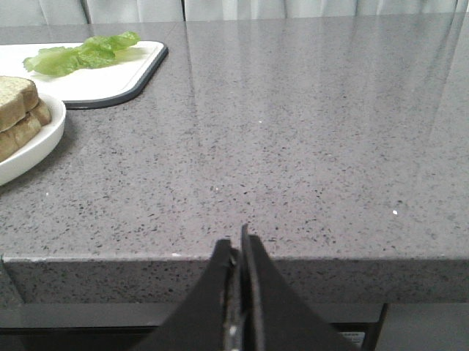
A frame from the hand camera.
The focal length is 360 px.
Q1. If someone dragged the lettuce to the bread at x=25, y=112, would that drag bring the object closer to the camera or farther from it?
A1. closer

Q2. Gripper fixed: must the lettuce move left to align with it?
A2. no

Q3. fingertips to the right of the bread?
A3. yes

